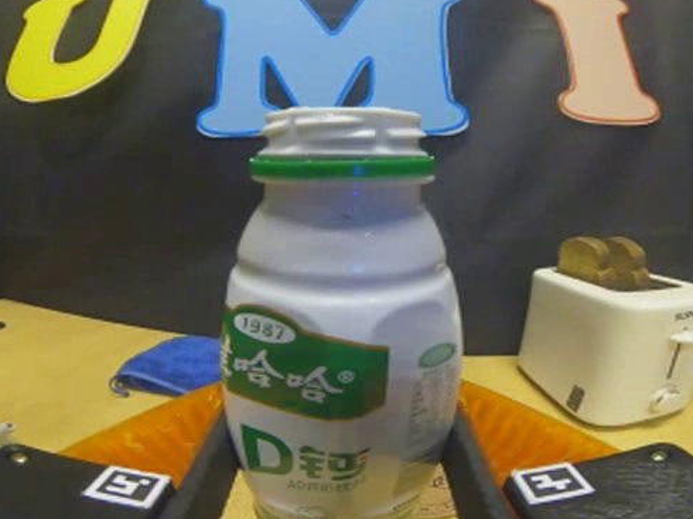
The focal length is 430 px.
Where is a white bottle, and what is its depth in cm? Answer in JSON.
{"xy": [342, 351], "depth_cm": 8.5}
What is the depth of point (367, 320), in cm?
8.4
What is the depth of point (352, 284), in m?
0.09
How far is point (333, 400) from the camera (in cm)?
8.8
